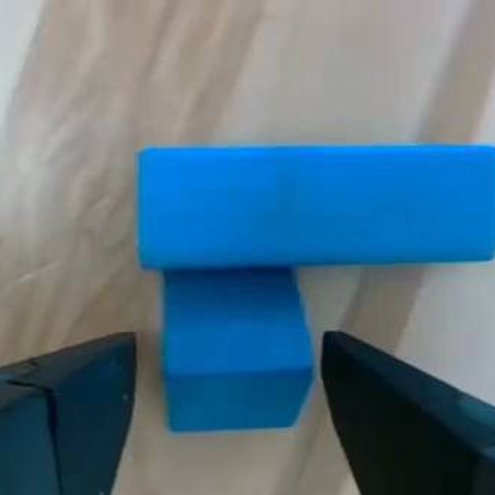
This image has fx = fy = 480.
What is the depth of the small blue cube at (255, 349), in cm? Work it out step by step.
Actual span ~ 3.0 cm
Edge pixels: (161, 351), (308, 348)
Apparent span = sqrt((308 - 161)**2 + (351 - 348)**2) = 147 px
Distance from the camera = focal length * actual span / apparent span = 480 * 3.0 / 147 = 9.8 cm
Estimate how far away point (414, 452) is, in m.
0.070
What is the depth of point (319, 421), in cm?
11.9
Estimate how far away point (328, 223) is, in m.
0.099
